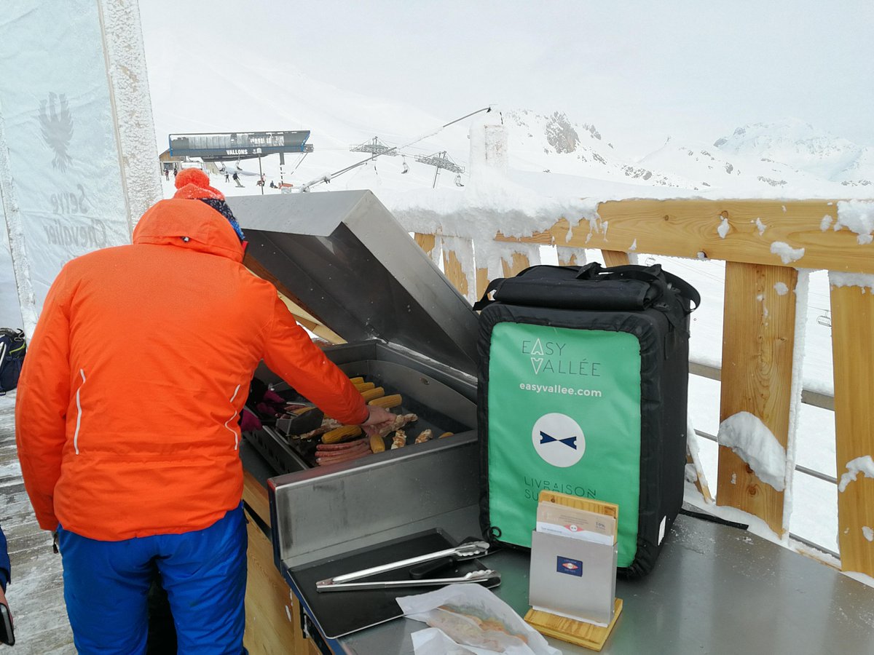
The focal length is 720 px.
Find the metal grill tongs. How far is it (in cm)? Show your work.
Position in the image: (414, 560)
Opposite edges: (315, 586), (499, 573)
Size in pixels = √((499 − 315)² + (586 − 573)²) = 184 px
Actual size ≈ 32.9 cm
Depth = focal length × actual size / size in pixels = 720 × 32.9 / 184 = 128.7 cm
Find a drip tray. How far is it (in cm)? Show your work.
Position in the image: (371, 601)
Opposite edges: (309, 606), (477, 560)
Size in pixels = √((477 − 309)² + (606 − 560)²) = 174 px
Actual size ≈ 30.5 cm
Depth = focal length × actual size / size in pixels = 720 × 30.5 / 174 = 126.2 cm
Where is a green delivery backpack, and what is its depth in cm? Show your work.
Position in the image: (584, 399)
Opposite edges: (586, 266), (620, 572)
Size in pixels = √((620 − 586)² + (572 − 266)²) = 308 px
Actual size ≈ 53.9 cm
Depth = focal length × actual size / size in pixels = 720 × 53.9 / 308 = 126.0 cm
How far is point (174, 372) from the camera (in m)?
1.404
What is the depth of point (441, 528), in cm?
145.1
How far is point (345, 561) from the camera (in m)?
1.352
